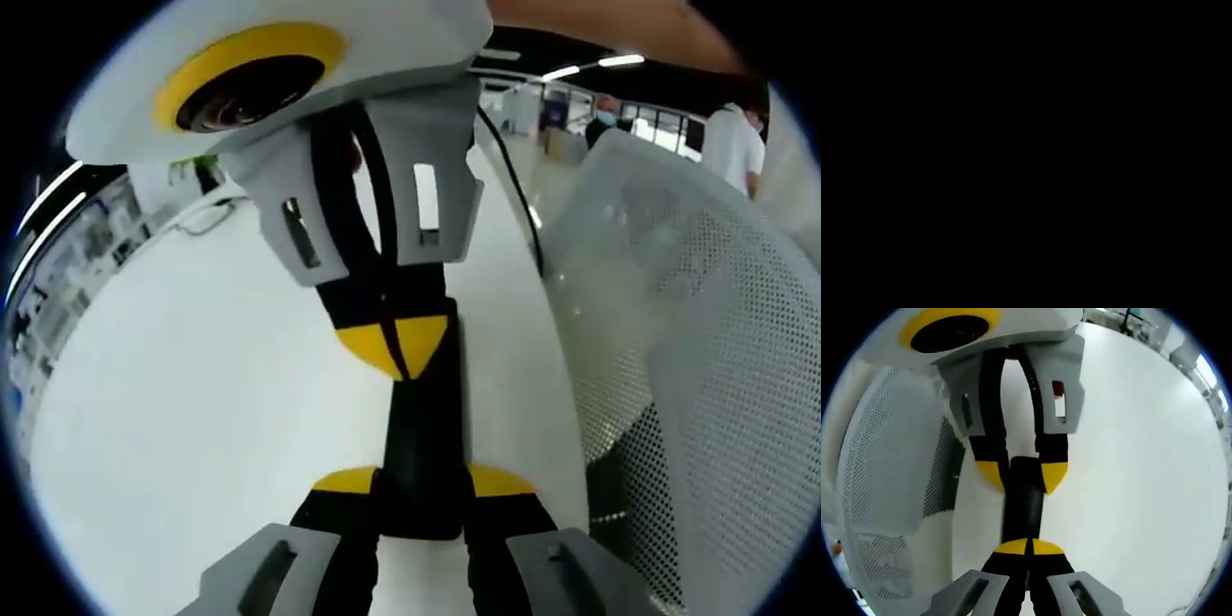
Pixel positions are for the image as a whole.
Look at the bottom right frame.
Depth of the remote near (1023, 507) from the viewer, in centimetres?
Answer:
Around 13.3 cm
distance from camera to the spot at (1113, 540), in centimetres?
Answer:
Around 12.1 cm
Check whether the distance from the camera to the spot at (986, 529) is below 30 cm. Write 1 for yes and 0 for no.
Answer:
1
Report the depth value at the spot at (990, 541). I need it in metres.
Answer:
Around 0.138 m
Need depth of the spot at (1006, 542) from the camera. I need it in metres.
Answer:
Around 0.093 m
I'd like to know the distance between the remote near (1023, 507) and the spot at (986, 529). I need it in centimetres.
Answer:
Around 5.3 cm
